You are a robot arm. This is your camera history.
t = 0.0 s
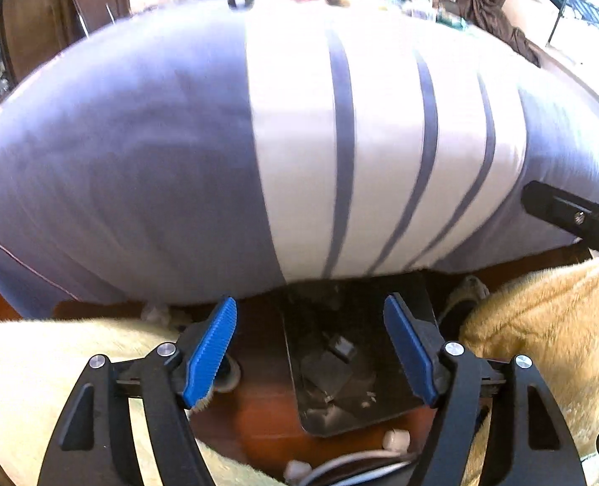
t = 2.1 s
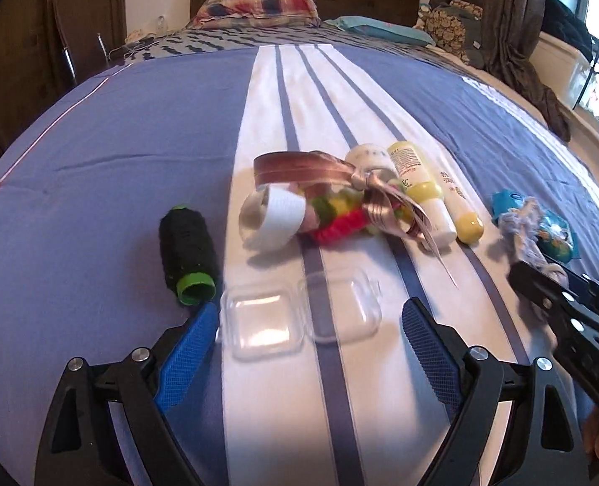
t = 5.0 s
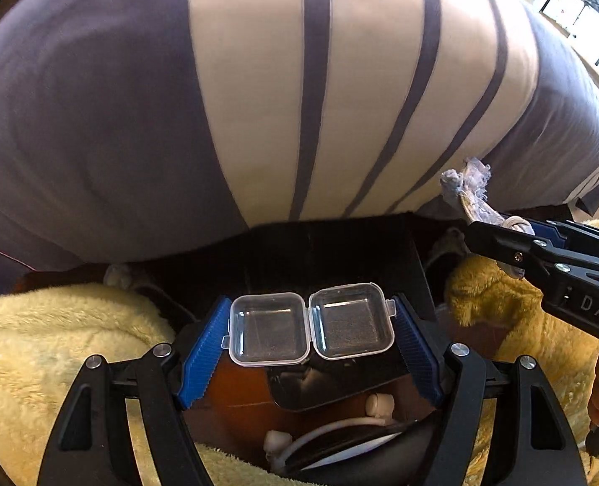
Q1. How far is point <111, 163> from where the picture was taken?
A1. Roughly 0.10 m

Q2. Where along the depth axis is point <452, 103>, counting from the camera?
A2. Roughly 0.11 m

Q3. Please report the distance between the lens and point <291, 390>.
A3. Roughly 0.22 m

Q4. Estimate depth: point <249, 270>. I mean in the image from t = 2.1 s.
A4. Roughly 0.13 m

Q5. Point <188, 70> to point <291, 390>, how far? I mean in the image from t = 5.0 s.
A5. Roughly 0.26 m

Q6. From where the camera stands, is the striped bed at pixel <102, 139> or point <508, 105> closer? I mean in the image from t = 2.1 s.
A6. The striped bed at pixel <102, 139>

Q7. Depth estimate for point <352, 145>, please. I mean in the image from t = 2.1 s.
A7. Roughly 0.21 m

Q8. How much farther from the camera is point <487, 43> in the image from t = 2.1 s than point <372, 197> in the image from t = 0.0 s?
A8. 0.63 m

